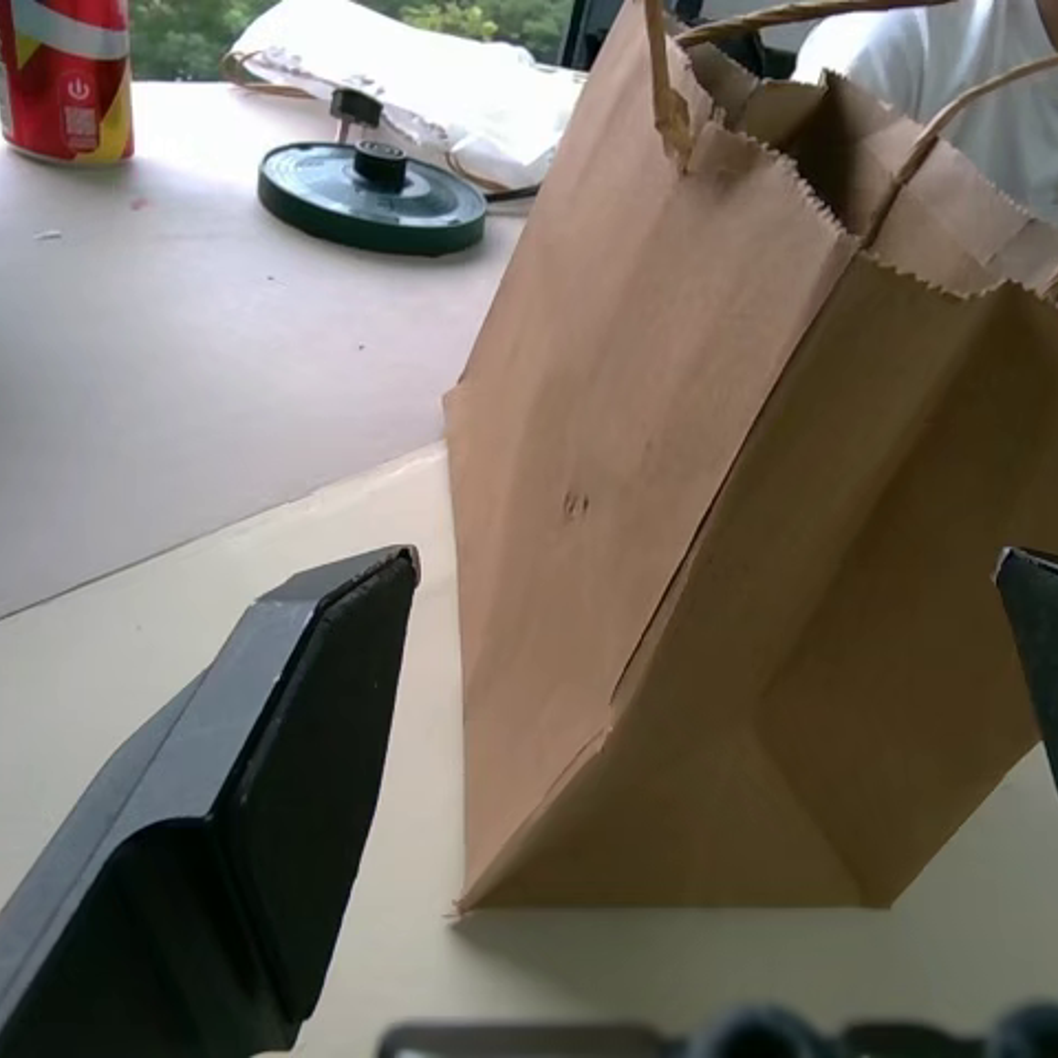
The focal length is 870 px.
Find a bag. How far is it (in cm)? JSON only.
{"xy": [818, 508], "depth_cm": 12.5}
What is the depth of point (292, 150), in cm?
47.2
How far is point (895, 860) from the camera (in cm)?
19.1
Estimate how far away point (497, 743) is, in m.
0.185
